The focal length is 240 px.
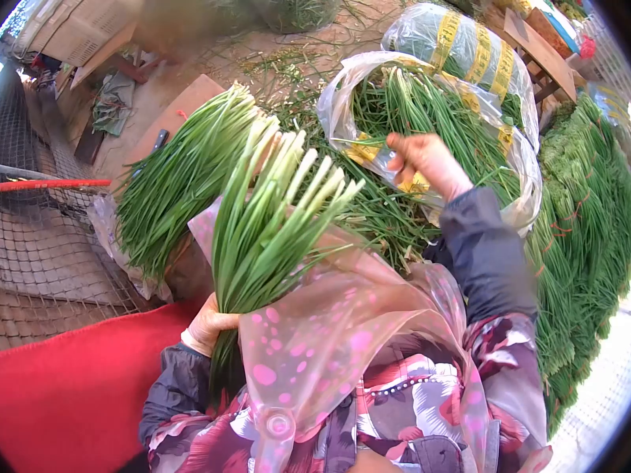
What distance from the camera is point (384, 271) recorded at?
435 millimetres

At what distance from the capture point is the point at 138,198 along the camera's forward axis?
1.562ft

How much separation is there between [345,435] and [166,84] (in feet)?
4.505

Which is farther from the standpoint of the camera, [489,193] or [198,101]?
[198,101]

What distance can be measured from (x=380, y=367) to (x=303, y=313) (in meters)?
0.150

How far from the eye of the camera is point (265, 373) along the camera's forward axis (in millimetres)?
191

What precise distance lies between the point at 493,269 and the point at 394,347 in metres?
0.164

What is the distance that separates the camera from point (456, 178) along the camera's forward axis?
266 millimetres

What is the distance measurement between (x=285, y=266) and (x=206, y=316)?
0.131 m

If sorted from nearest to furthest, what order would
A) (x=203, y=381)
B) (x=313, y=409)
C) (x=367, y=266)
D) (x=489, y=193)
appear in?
(x=313, y=409)
(x=489, y=193)
(x=203, y=381)
(x=367, y=266)

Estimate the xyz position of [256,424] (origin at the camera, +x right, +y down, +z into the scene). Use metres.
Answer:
(-0.043, 0.147, 0.143)

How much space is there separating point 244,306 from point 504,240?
13.87 inches

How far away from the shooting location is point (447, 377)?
6.50 inches

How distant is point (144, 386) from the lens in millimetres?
298

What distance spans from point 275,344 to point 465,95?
73.7 cm

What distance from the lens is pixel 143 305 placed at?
23.32 inches

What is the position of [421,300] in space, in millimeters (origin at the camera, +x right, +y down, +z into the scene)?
(175, 104, 360)

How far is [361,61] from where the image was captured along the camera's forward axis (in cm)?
48.3

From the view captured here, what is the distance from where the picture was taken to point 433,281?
417 millimetres

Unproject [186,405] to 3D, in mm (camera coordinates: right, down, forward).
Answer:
(-178, 243, 245)

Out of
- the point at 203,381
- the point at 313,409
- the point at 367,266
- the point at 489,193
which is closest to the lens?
the point at 313,409

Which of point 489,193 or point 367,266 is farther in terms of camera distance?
point 367,266

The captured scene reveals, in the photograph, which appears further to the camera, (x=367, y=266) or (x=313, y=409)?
(x=367, y=266)
